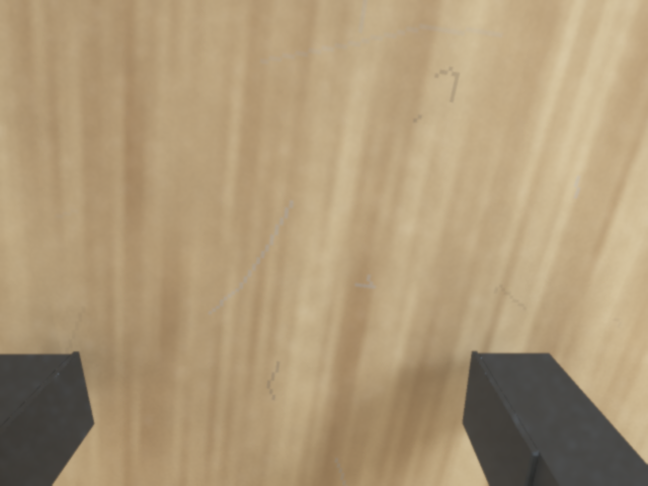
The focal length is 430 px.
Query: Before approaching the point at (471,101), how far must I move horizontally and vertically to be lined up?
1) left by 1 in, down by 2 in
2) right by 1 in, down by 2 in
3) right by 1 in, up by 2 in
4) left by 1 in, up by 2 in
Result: 3)
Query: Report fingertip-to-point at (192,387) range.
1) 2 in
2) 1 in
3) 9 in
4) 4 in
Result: 2)
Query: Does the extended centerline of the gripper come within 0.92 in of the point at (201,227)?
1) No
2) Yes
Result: 1)
